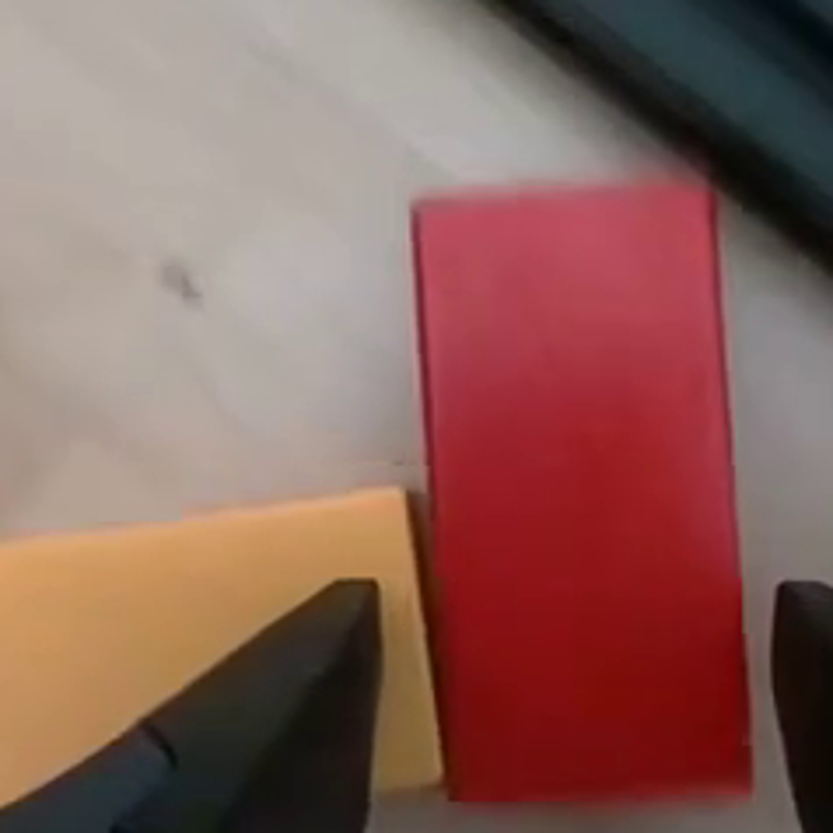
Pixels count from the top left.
5.7 centimetres of clearance, enough for the red block located at [568, 278]? Return a boolean.
Answer: true
If you measured the red block located at [568, 278] with a tape, what would you get along its longest side?
Answer: ~5.3 centimetres
